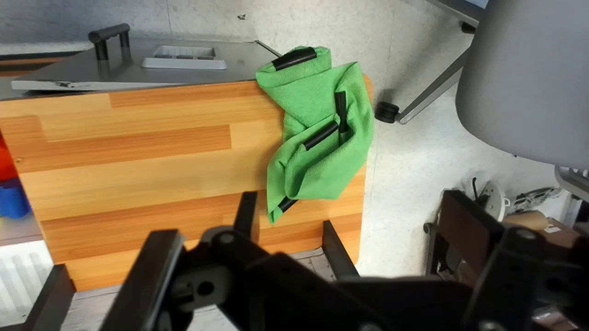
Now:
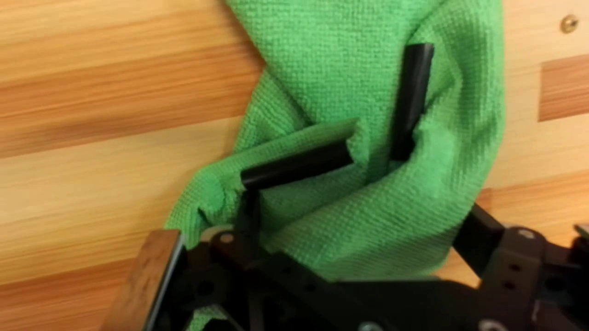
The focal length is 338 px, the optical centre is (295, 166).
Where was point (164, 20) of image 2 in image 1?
[174, 113]
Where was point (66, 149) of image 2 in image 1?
[126, 159]
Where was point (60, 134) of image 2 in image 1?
[124, 153]
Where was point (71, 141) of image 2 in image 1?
[129, 156]
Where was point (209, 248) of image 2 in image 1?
on the gripper
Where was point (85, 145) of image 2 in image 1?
[135, 158]
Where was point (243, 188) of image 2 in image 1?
moved
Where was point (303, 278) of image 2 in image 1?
on the gripper
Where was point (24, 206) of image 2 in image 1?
[104, 181]
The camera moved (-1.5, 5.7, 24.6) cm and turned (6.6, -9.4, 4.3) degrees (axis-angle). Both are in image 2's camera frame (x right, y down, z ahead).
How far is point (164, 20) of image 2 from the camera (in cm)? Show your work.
Same point in image 1: (174, 113)
Lens distortion: small
With the camera's turn undone = (174, 113) rotated by (-6.6, 9.4, -4.3) degrees = (232, 161)
Shift in y = 161 - 20 = 141 px
Pixels from centre = 161 - 166 = -5 px
Depth = (focal length × move down - pixels from centre × move ahead) / shift = (338 × 5.7 - (-5) × 24.6) / 141 = (1926.6 - (-123)) / 141 = 2049.6 / 141 = 14.5 cm
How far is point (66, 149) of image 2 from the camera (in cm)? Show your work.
Same point in image 1: (126, 159)
Lens distortion: small
With the camera's turn undone = (126, 159) rotated by (-6.6, 9.4, -4.3) degrees = (191, 207)
Shift in x = 191 - 66 = 125 px
Pixels from centre = 191 - 295 = -104 px
Depth = (focal length × move right - pixels from centre × move ahead) / shift = (338 × (-1.5) - (-104) × 24.6) / 125 = (-507 - (-2558.4)) / 125 = 2051.4 / 125 = 16.4 cm
